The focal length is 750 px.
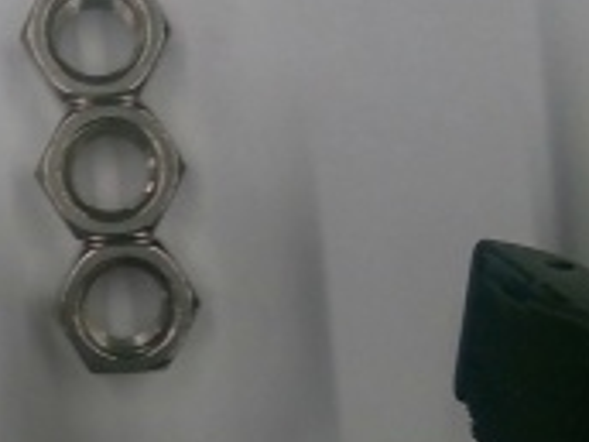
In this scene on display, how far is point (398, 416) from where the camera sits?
137mm

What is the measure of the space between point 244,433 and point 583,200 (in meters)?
0.072

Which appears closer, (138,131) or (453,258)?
(138,131)

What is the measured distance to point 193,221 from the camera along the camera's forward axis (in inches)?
4.96

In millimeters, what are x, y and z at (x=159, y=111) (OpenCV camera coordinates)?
(-23, -18, 124)

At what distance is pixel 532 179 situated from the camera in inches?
5.57

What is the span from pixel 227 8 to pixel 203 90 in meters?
0.014

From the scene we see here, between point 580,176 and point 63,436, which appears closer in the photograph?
point 63,436

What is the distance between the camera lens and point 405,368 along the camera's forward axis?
0.137m

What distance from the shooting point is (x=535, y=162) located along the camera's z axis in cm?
14.1

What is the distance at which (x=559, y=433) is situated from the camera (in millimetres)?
84

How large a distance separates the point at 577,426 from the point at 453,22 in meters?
0.078

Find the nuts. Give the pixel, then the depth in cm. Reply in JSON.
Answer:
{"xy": [111, 169], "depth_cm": 12.2}

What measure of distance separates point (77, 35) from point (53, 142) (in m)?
0.021

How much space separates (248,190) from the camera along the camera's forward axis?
12.8 centimetres

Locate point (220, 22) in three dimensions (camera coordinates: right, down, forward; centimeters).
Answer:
(-1.3, -3.3, 12.6)

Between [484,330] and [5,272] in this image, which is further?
[5,272]

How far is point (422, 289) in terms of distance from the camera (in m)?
0.137
